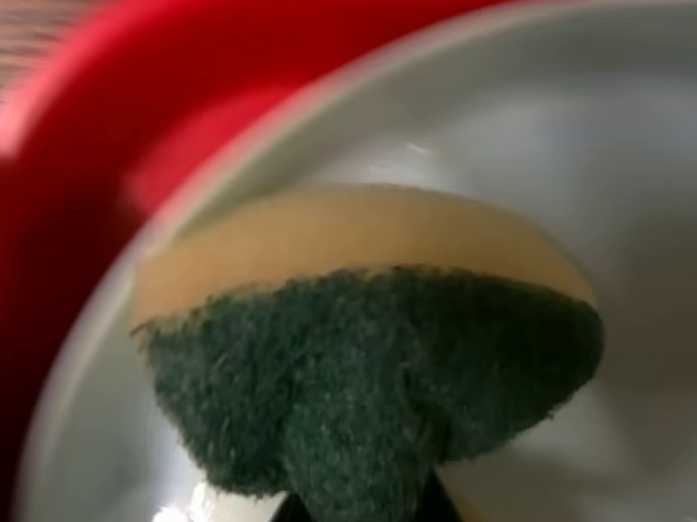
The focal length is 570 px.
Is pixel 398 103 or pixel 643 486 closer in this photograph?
pixel 398 103

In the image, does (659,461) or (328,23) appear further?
(659,461)

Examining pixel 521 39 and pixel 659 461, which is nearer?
pixel 521 39

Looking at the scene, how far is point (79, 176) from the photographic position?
3.32 inches

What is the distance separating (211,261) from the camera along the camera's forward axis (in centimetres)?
7.6

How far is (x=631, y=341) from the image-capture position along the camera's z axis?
9.5cm

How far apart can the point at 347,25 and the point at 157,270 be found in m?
0.043

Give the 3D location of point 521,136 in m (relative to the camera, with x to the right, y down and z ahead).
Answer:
(0.026, -0.019, 0.086)

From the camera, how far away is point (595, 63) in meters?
0.081

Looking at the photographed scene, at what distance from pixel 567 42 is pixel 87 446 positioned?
0.311ft

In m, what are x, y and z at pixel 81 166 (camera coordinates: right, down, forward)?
(-0.039, -0.014, 0.084)

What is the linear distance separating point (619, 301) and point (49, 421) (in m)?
0.094

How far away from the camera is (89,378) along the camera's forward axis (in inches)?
3.46

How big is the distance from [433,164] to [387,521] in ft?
0.165

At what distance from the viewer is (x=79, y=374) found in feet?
0.287

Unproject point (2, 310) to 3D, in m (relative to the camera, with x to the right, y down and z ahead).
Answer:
(-0.049, 0.007, 0.081)

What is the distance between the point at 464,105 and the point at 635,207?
0.110 ft

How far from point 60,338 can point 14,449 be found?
0.060 ft

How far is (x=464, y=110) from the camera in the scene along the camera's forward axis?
83 mm

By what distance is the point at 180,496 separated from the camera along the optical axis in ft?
0.308

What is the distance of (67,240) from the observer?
0.087 metres
